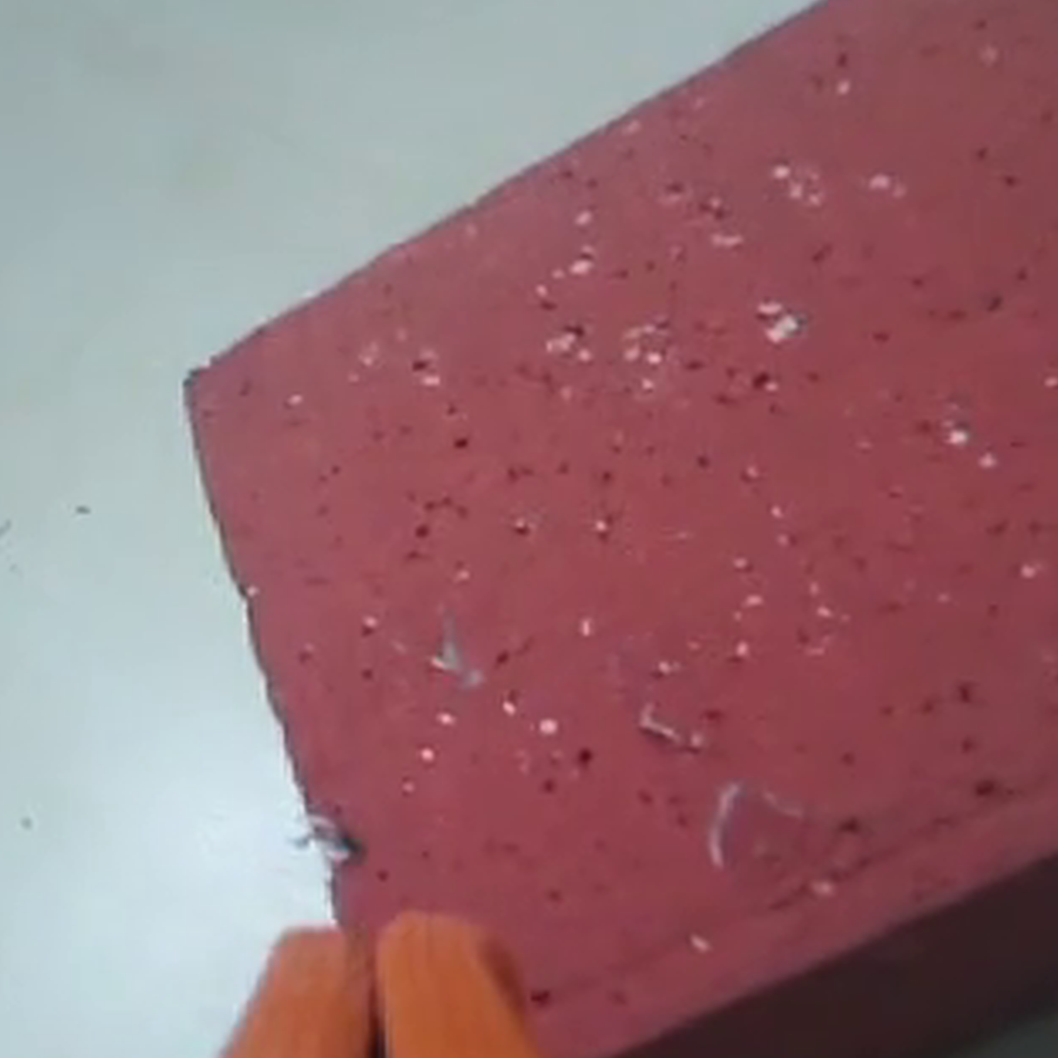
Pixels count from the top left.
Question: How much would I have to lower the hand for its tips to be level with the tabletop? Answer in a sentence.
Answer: The tips are 9.7 cm up.

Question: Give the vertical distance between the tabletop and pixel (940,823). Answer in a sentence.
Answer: Its height is 5.1 cm.

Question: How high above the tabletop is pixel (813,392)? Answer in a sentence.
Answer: It's 5.2 cm up.

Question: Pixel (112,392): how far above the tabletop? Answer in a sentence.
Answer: It's 0.0 cm up.

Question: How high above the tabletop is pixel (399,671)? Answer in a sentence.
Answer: It's 5.4 cm up.

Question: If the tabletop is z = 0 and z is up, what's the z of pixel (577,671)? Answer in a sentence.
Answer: Its height is 5.3 cm.

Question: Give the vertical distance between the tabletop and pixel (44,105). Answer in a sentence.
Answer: It's 0.0 cm up.

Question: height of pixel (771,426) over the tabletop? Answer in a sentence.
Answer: It's 5.2 cm up.

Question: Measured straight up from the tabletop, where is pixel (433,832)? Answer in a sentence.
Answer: Its height is 5.4 cm.

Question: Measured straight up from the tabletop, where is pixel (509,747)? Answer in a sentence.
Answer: Its height is 5.3 cm.

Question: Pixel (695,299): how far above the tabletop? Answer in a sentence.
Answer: It's 5.3 cm up.

